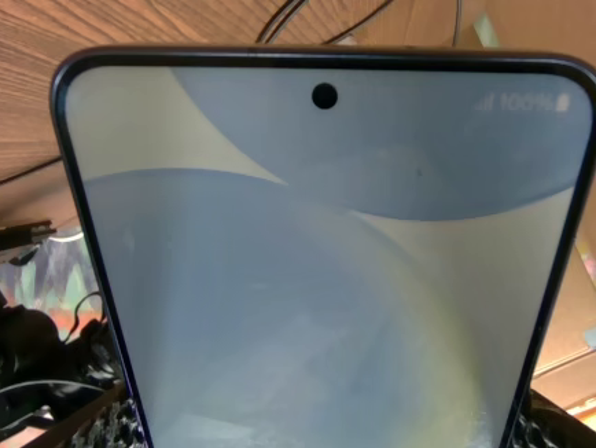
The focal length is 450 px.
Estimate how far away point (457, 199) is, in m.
0.07
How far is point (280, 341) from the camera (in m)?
0.08
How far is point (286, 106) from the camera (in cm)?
5.9
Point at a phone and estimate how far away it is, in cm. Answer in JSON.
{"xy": [330, 191], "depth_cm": 6.5}
